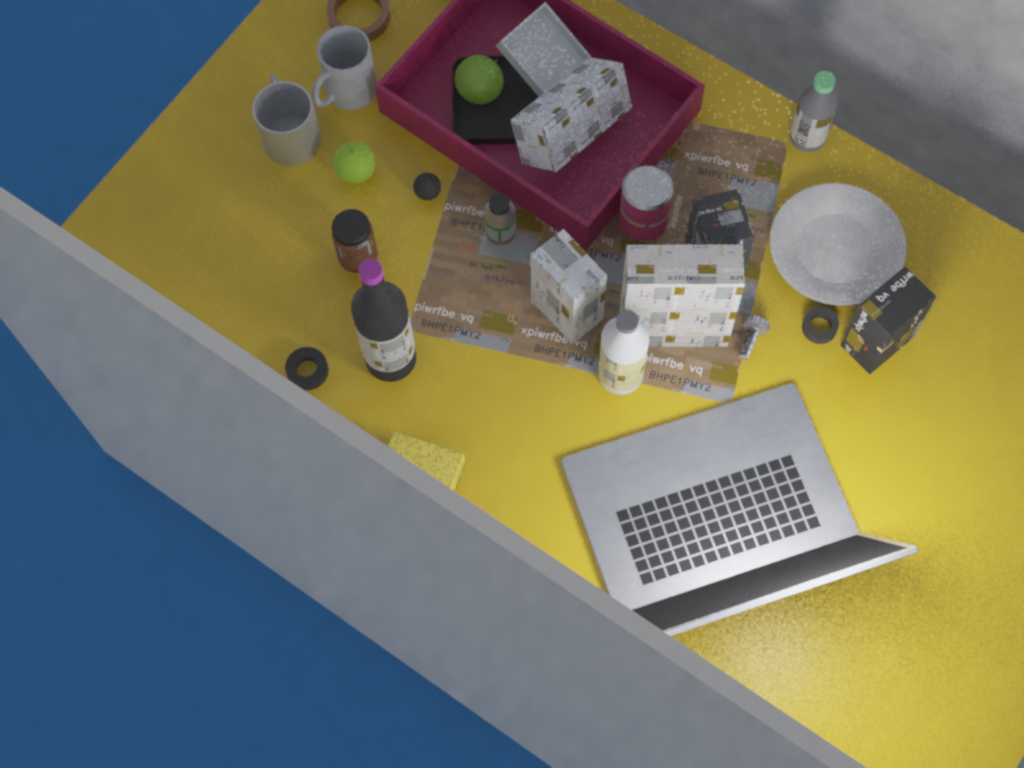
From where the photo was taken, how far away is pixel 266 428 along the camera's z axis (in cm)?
187.4

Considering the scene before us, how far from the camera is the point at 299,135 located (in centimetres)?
238.8

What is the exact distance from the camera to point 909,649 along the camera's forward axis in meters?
2.17

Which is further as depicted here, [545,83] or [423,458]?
[545,83]

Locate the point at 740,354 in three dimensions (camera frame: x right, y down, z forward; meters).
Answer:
(0.330, -0.043, 2.308)

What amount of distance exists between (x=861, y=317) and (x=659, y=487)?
36.7 centimetres

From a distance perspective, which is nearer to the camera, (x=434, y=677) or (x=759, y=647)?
(x=759, y=647)

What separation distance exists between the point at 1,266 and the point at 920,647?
1323mm

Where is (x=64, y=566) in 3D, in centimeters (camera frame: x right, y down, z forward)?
(-82.6, 33.7, 295.4)

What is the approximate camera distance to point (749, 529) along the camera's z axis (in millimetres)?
2224

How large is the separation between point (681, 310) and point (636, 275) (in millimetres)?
109

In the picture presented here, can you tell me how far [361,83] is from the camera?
243.8cm

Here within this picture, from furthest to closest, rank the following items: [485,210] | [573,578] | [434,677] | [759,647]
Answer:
1. [434,677]
2. [485,210]
3. [759,647]
4. [573,578]

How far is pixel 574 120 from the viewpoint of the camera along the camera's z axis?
235.4 centimetres

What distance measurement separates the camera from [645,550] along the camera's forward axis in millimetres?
2215

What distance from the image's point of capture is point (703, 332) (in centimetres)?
229.0

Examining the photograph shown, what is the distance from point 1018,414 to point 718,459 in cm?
43.9

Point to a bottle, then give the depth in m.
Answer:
(623, 353), 2.183 m
